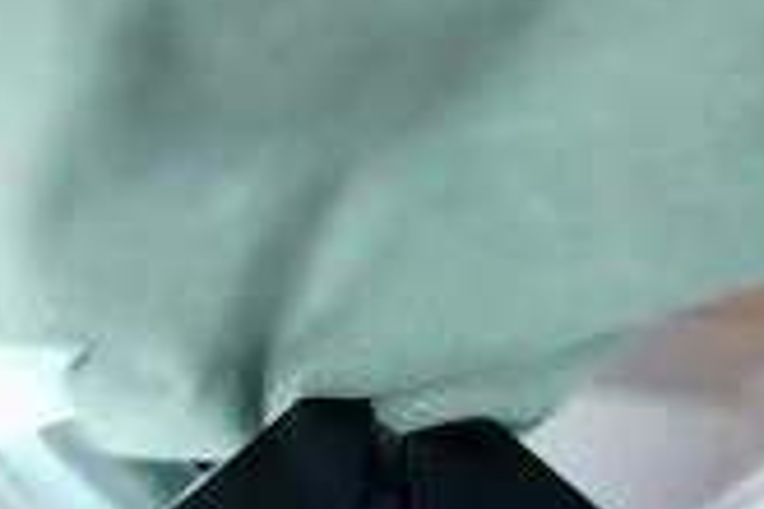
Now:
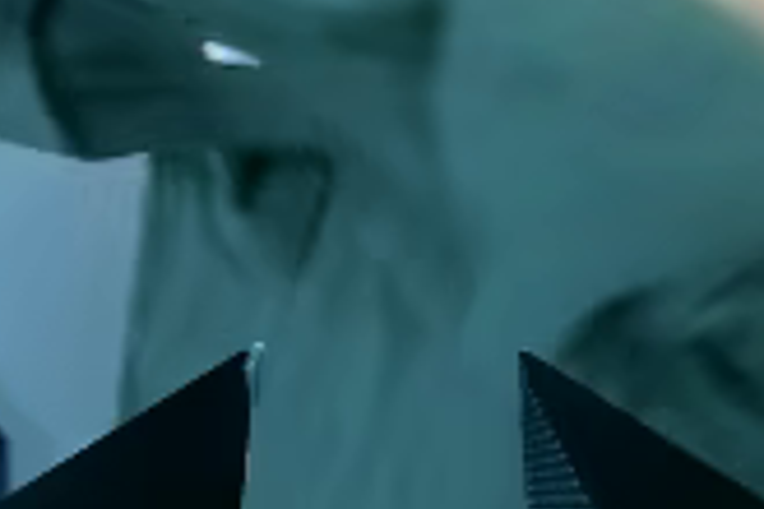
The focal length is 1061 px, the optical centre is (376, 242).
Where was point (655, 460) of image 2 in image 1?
on the gripper
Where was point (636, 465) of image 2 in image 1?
on the gripper
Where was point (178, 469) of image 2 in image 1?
on the gripper
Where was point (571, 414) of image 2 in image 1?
on the gripper
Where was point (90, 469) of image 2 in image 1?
on the gripper
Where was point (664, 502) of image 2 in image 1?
on the gripper
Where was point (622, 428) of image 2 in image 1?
on the gripper
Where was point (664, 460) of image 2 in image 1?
on the gripper
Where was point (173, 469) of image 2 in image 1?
on the gripper
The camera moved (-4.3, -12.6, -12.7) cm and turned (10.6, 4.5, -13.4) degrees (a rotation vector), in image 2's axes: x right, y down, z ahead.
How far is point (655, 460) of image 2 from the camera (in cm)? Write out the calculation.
Match in image 1: it moves with the camera, so can't triangulate
Depth by eye ≈ 15.0 cm
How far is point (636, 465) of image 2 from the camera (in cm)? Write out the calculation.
Match in image 1: it moves with the camera, so can't triangulate
Depth by eye ≈ 14.9 cm
